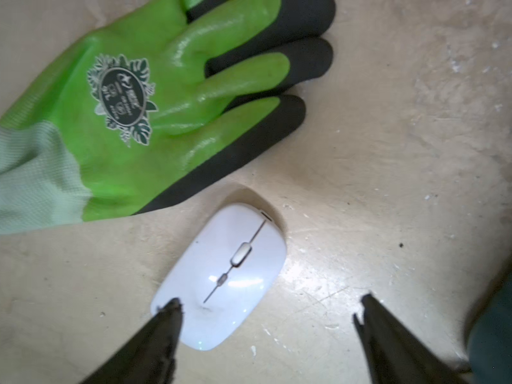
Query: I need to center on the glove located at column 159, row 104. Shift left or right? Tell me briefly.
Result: Left!
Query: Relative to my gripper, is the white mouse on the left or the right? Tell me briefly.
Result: Left, I think.
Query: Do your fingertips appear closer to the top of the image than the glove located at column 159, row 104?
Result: No.
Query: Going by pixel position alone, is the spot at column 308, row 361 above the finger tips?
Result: No.
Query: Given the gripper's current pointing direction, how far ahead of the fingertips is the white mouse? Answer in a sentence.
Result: The white mouse is 35 millimetres ahead.
